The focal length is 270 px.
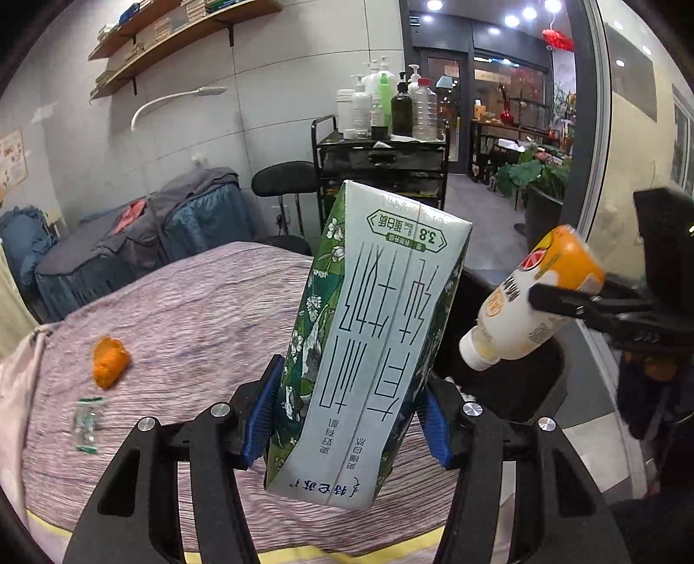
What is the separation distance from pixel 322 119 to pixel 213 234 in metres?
0.532

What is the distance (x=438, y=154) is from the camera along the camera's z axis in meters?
0.582

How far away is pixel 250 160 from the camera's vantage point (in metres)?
1.080

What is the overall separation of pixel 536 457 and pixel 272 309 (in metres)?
0.273

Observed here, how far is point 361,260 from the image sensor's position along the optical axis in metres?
0.076

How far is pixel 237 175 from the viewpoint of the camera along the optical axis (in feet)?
3.512

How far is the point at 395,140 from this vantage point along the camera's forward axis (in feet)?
1.909

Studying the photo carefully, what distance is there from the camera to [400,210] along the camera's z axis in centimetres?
7.6

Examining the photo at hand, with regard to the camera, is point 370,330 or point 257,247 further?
point 257,247

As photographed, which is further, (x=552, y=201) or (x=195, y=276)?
(x=552, y=201)

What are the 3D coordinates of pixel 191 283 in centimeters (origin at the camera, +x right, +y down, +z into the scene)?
(-22.8, -1.0, 34.0)

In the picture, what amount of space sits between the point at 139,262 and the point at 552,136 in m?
4.737

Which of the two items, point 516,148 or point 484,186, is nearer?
point 516,148

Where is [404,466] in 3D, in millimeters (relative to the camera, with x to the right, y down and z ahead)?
(39, 123, 154)

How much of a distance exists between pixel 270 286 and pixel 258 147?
102.3 cm

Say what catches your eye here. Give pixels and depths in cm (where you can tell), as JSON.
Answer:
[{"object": "striped table", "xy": [187, 313], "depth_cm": 29.9}, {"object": "dark bin", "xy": [515, 382]}, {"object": "green-and-white carton", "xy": [369, 329], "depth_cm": 7.6}, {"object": "small clear wrapper", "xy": [88, 424]}, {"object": "orange scrap", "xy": [110, 361]}]

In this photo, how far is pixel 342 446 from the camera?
0.080 meters

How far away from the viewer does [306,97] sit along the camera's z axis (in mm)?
882
